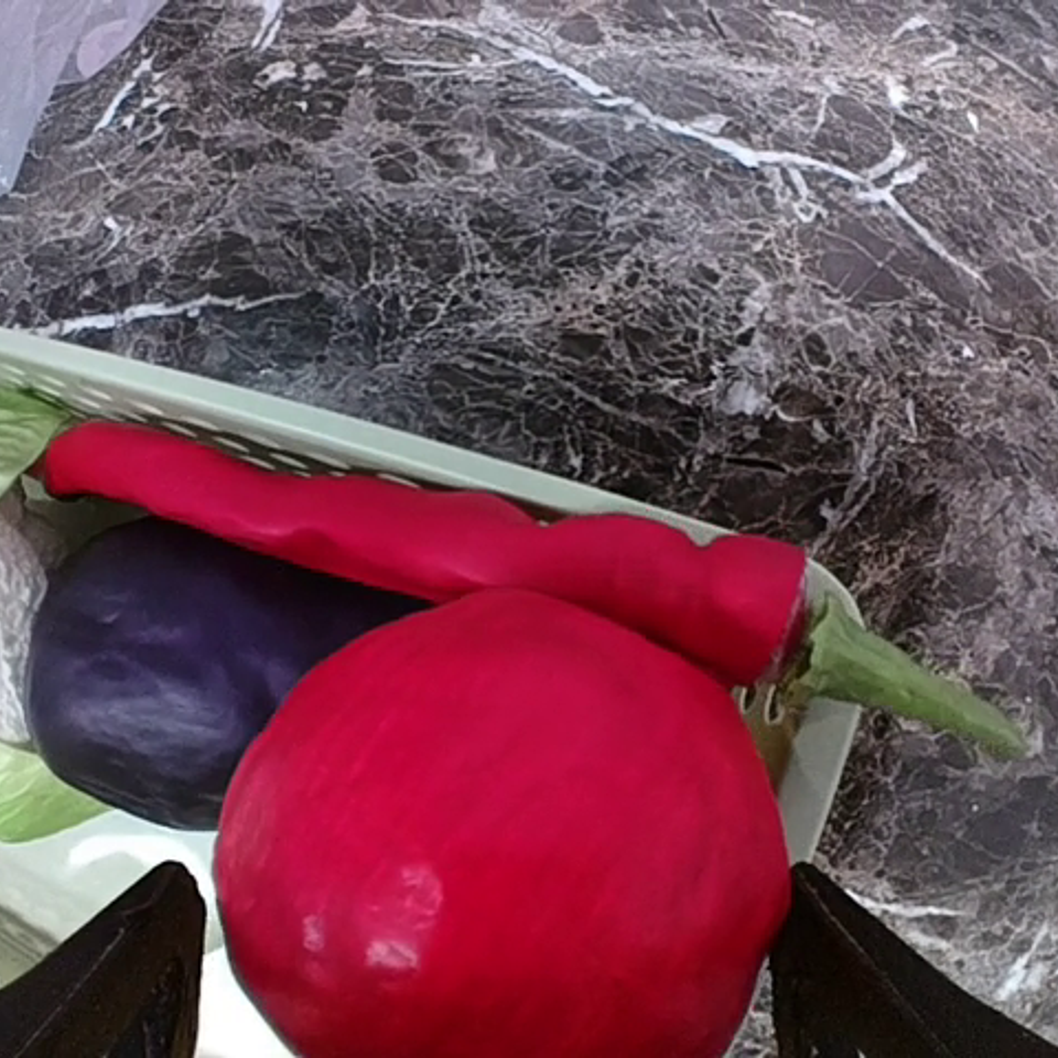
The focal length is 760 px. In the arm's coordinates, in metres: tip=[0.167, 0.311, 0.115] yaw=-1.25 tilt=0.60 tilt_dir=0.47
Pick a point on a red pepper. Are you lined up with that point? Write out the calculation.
Red pepper: pixel (505, 849)
Spot straight below the gripper: (486, 914)
Gap right in the image ~ 0.004 m
Gap up in the image ~ 0.016 m
Image right, in the arm's axes = (cos(yaw), sin(yaw)) = (cos(-1.25), sin(-1.25)) = (0.315, -0.949)
Image up, in the arm's axes = (-sin(yaw), cos(yaw)) = (0.949, 0.315)
Move = gap right * image right + gap up * image up = 0.004 * (0.315, -0.949) + 0.016 * (0.949, 0.315) = (0.016, 0.001) m
Target = tip + move = (0.167, 0.311) + (0.016, 0.001) = (0.183, 0.312) m
Length of the move = sqrt(0.016**2 + 0.001**2) = 0.016 m
Lined up (within 0.02 m)? 0.016 < 0.02, so yes
